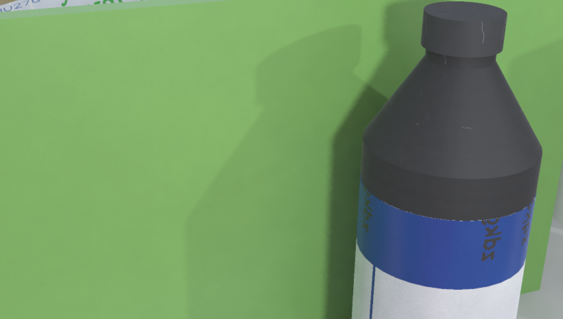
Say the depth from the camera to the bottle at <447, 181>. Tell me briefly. 28.6 cm or so.
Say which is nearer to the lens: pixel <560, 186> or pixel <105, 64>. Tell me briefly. The nearer one is pixel <105, 64>.
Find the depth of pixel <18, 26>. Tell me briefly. It's about 27.5 cm away.
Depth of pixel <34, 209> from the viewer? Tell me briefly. Close to 30.3 cm.
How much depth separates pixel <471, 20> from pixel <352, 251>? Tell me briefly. Approximately 9.0 cm.
